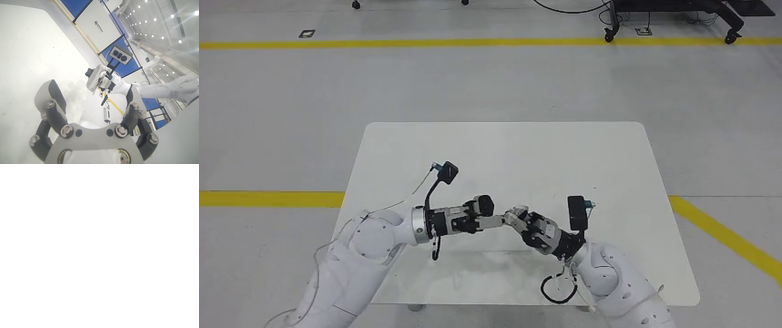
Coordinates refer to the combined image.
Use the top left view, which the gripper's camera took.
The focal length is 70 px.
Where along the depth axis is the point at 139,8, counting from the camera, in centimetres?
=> 538.1 cm
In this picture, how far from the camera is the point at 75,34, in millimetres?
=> 2325 mm
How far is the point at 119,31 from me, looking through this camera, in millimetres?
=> 2556 mm
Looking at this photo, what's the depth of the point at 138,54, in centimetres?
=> 643.6 cm
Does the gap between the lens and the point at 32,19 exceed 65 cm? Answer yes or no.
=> No
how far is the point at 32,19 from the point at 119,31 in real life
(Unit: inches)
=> 113.0 in
